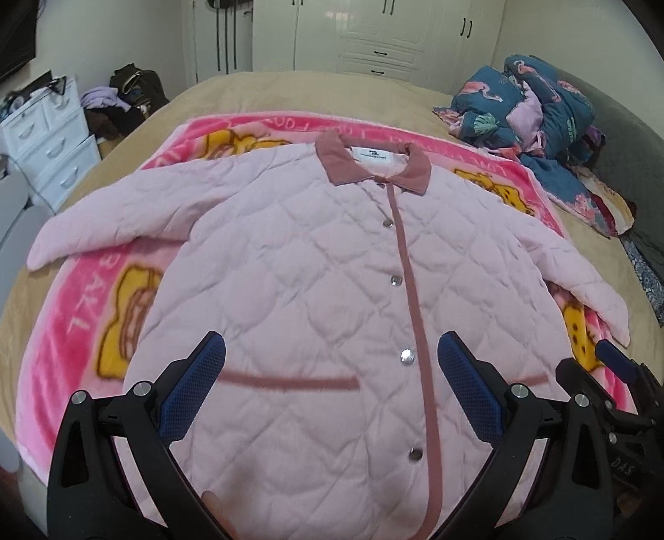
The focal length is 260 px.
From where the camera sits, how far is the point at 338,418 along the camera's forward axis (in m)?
0.195

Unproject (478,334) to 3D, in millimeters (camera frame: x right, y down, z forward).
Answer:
(175, 78, 270)

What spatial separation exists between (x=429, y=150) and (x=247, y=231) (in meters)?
0.534

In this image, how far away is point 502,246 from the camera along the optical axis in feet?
1.194

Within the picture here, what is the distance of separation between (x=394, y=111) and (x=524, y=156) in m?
0.532

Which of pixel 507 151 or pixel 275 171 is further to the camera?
pixel 507 151

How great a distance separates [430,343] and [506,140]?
83.4 cm

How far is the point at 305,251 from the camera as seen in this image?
32.5 centimetres

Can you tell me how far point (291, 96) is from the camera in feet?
2.789

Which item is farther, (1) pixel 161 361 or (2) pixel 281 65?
(2) pixel 281 65

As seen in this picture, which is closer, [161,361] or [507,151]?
[161,361]

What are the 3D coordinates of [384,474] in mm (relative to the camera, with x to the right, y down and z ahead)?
(45, 174, 168)

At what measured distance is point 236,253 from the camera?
30.4cm

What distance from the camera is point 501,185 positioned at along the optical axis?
55.9 centimetres

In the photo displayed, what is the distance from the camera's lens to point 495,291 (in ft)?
1.023

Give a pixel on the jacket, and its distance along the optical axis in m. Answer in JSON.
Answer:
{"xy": [313, 290], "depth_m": 0.287}

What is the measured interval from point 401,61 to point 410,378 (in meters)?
2.721

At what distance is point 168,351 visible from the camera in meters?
0.213
